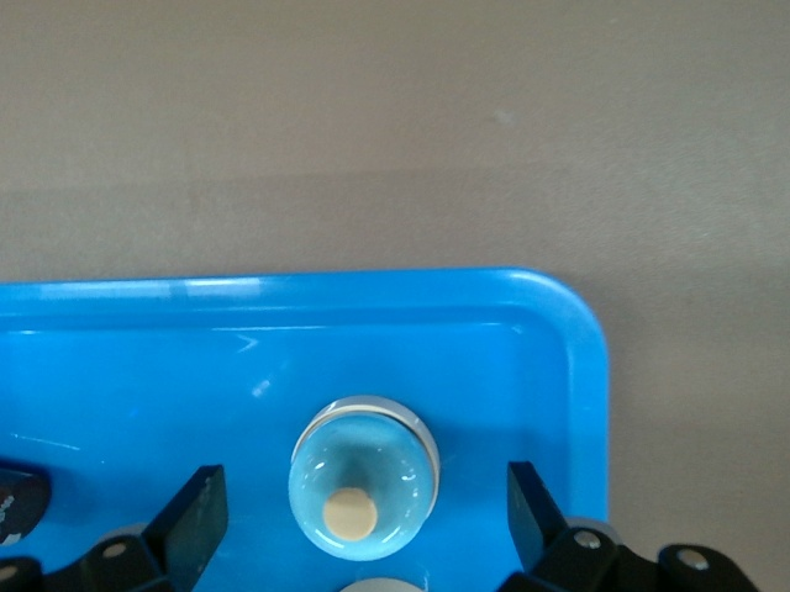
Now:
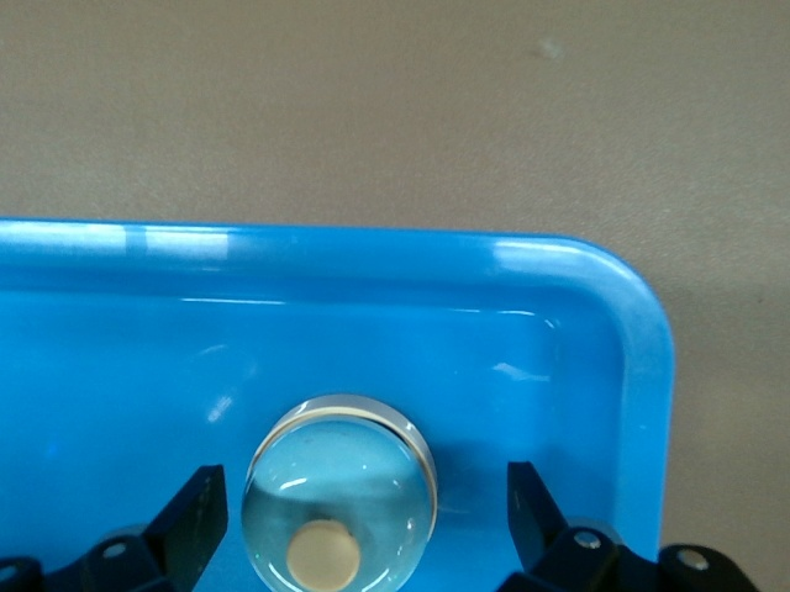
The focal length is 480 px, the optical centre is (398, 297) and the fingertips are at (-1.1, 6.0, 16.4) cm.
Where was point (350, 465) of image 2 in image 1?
[367, 448]
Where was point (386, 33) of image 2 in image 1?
[376, 114]
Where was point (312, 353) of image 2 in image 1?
[335, 363]
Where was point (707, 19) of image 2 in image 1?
[627, 83]
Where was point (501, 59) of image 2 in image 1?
[466, 127]
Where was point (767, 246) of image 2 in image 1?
[691, 258]
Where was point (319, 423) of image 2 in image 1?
[343, 418]
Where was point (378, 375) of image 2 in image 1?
[387, 378]
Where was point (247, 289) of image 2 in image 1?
[276, 318]
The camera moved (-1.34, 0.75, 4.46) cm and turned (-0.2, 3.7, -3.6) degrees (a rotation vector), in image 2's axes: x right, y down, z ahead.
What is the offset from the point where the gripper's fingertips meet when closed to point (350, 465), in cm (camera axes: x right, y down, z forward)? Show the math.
In image 1: (367, 448)
Lens distortion: small
Without the rotation = (367, 448) rotated by (0.2, -3.7, 3.6) degrees = (326, 444)
Parallax in x = 326 - 350 = -24 px
Pixels from centre = 326 - 398 = -72 px
Depth = (focal length * move right - pixels from centre * move ahead) / parallax = (480 * (-1.34) - (-72) * 4.46) / (-24) = (-643.2 - (-321.12)) / (-24) = -322.08 / (-24) = 13.4 cm
Right of the camera = (x - centre x) * depth / focal length = (350 - 398) * 13.4 / 480 = -1.3 cm
Down from the camera = (y - centre y) * depth / focal length = (465 - 297) * 13.4 / 480 = 4.7 cm
From the fingertips = (right, down, depth) - fingertips = (-1.3, 4.7, 13.4) - (-1.1, 6.0, 16.4) = (-0.2, -1.3, -3.0) cm
Would closing now pinch that exact spot? maybe
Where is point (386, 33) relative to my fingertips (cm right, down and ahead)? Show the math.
In image 1: (376, 114)
Lens distortion: small
Without the rotation = (376, 114) rotated by (0.2, -3.7, 3.6) degrees = (356, 109)
Parallax in y = 109 - 33 = 76 px
Pixels from centre = 109 - 297 = -188 px
Depth = (focal length * move down - pixels from centre * move ahead) / parallax = (480 * 0.75 - (-188) * 4.46) / 76 = (360 - (-838.48)) / 76 = 1198.48 / 76 = 15.8 cm
Right of the camera = (x - centre x) * depth / focal length = (386 - 398) * 15.8 / 480 = -0.4 cm
Down from the camera = (y - centre y) * depth / focal length = (33 - 297) * 15.8 / 480 = -8.7 cm
From the fingertips = (right, down, depth) - fingertips = (-0.4, -8.7, 15.8) - (-1.1, 6.0, 16.4) = (0.7, -14.7, -0.6) cm
Would closing now pinch that exact spot? no
